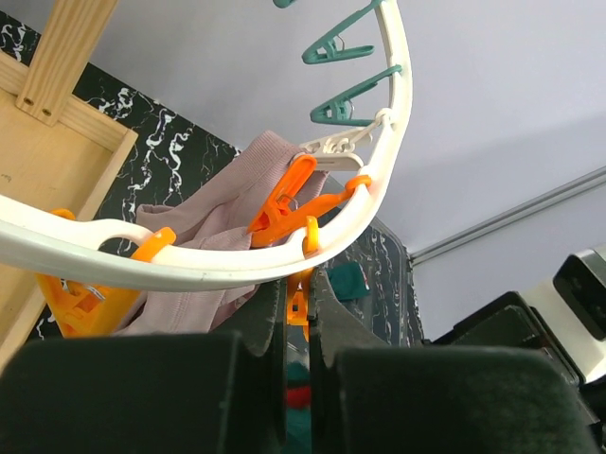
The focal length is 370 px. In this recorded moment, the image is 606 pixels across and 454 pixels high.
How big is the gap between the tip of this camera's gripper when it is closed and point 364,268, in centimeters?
77.6

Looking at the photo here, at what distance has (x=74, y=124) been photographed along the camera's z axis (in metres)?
0.520

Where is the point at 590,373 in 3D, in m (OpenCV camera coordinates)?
(0.162, 0.081, 0.207)

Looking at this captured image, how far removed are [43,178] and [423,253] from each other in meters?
0.971

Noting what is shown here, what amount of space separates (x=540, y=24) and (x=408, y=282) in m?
0.664

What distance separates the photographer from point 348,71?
2.061 ft

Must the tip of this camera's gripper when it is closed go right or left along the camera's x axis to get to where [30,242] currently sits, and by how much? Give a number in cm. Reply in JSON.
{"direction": "left", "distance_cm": 5.2}

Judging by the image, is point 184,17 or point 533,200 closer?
point 184,17

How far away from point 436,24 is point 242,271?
600mm

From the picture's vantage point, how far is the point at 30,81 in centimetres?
45.4

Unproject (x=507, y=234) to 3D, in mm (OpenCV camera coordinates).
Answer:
(538, 10, 973)

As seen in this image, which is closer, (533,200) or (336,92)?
(336,92)

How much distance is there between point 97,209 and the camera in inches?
18.39

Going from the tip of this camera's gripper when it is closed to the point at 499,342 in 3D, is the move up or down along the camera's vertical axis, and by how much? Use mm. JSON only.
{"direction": "down", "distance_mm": 48}

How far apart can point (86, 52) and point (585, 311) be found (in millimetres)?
529

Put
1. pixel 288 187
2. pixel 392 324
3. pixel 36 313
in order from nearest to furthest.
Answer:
pixel 288 187 → pixel 36 313 → pixel 392 324

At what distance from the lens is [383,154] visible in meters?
0.192

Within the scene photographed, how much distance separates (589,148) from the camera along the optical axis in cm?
78.4

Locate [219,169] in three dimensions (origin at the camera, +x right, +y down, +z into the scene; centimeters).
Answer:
(-16.5, -11.7, 71.2)

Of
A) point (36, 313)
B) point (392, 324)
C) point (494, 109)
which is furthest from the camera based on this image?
point (392, 324)

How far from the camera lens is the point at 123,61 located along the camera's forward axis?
23.97 inches

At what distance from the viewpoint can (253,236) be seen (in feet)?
0.678

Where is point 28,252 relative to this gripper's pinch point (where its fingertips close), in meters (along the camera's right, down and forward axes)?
(-0.053, -0.015, -0.076)

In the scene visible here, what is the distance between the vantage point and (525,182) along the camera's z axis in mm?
876

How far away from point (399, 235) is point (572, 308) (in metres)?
0.860

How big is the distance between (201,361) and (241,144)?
0.761 m

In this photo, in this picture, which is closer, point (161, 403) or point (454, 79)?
point (161, 403)
